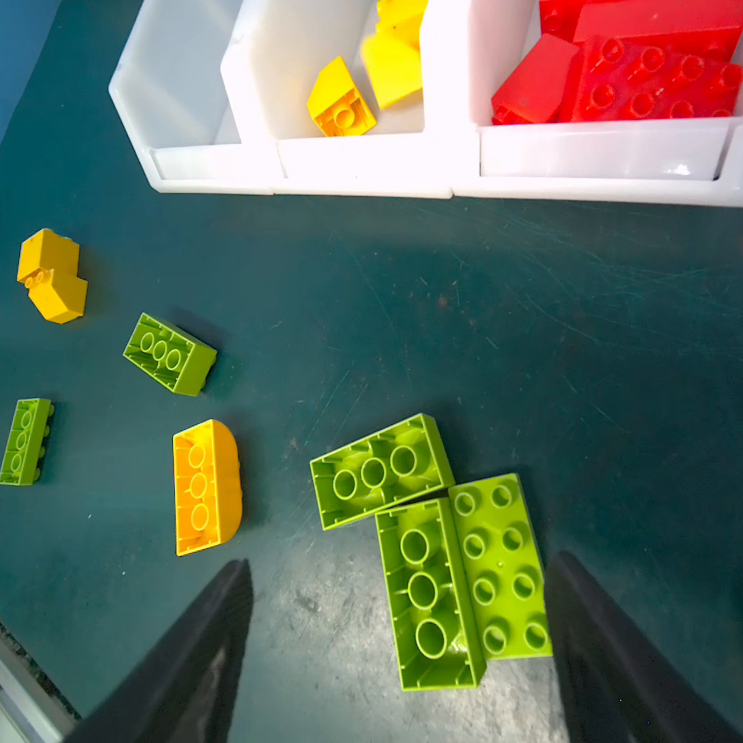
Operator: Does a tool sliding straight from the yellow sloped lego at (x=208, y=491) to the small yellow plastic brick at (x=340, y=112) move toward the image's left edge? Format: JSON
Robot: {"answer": "no"}
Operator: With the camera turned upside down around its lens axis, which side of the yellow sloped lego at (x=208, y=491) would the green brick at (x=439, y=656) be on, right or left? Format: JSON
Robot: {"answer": "left"}
